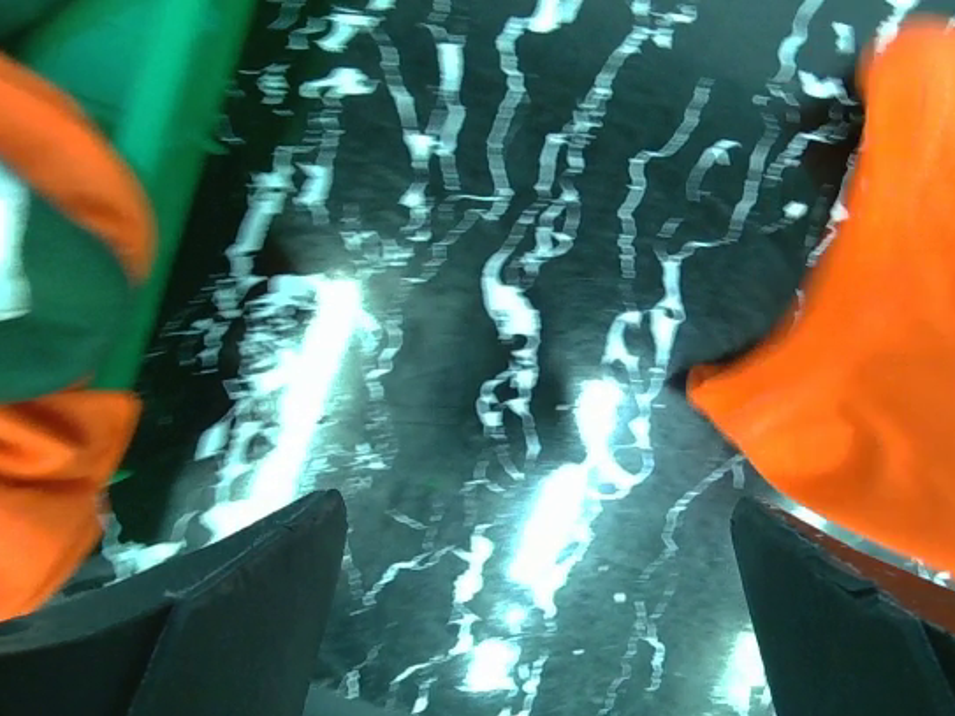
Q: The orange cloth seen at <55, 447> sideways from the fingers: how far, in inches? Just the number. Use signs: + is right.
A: -4.9
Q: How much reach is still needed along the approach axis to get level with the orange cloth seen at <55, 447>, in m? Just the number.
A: 0.027
